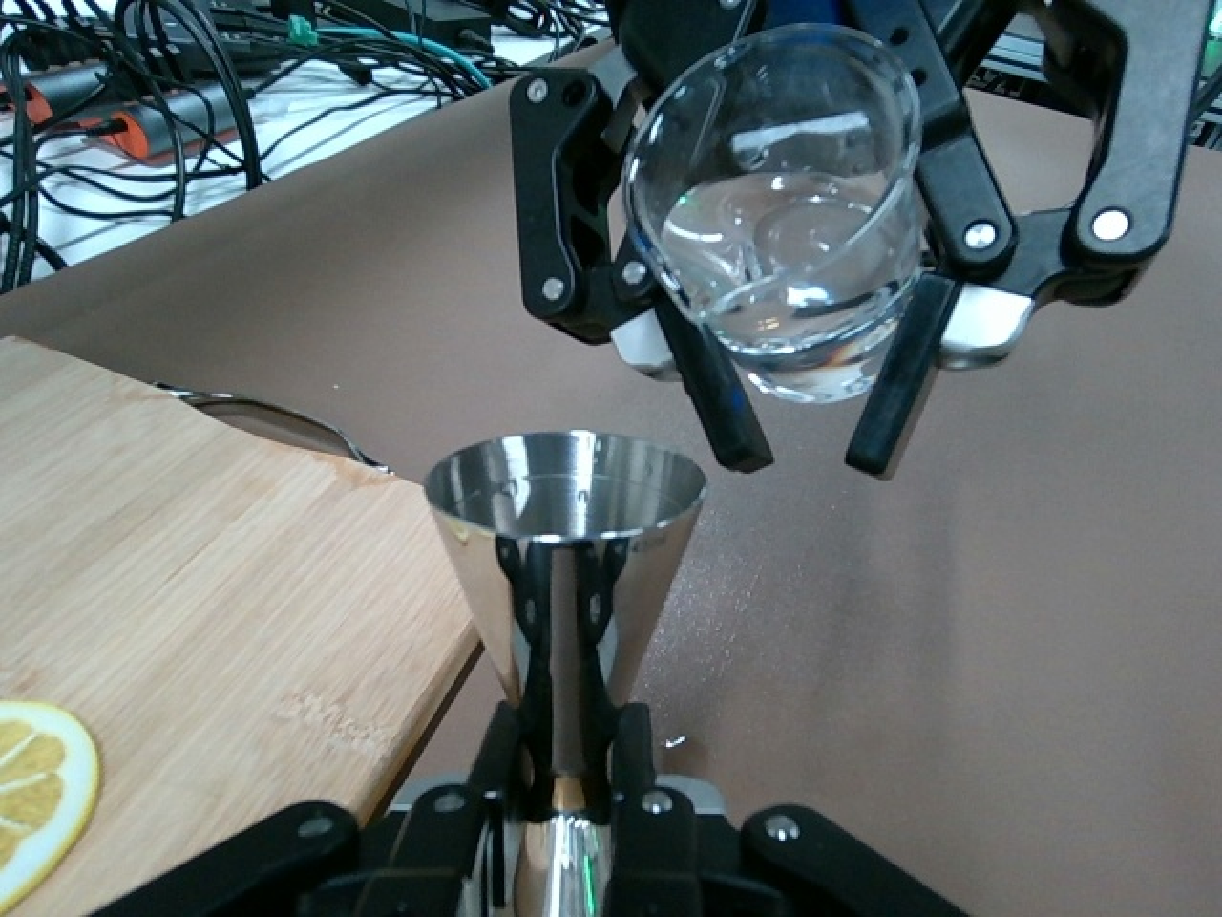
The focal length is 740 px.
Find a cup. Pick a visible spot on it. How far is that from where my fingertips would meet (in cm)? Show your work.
Where the fingertips would meet: pixel (570, 746), depth ≈ 16.4 cm
Cup: pixel (774, 205), depth ≈ 14.8 cm
Ahead = object depth - fingertip depth = 14.8 - 16.4 = -1.6 cm
Right of the fingertips ≈ 4.2 cm
Down from the fingertips ≈ -11.5 cm
Distance = √(ahead² + right² + down²) = √((-1.6)² + 4.2² + (-11.5)²) = 12.3 cm
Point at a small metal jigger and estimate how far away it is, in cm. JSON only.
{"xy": [566, 581], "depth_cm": 10.9}
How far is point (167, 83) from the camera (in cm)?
50.0
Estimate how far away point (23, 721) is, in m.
0.187
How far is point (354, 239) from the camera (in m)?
0.441
